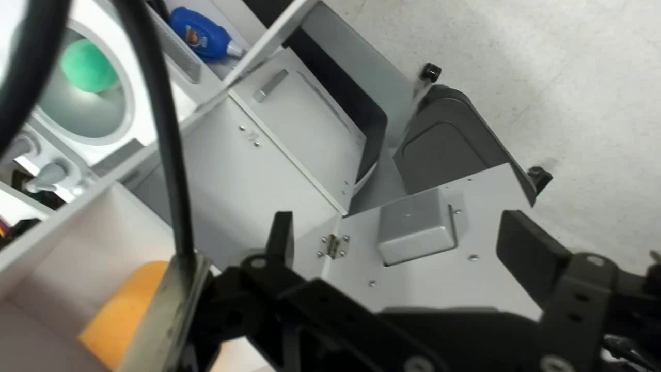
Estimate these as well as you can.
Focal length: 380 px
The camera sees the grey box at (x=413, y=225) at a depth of 42.2 cm.
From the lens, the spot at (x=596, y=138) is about 125.1 cm away.
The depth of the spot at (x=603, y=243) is 149.5 cm.
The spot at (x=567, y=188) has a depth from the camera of 137.2 cm.
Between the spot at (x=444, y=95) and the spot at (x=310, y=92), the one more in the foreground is the spot at (x=310, y=92).
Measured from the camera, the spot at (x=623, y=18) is 106.5 cm away.
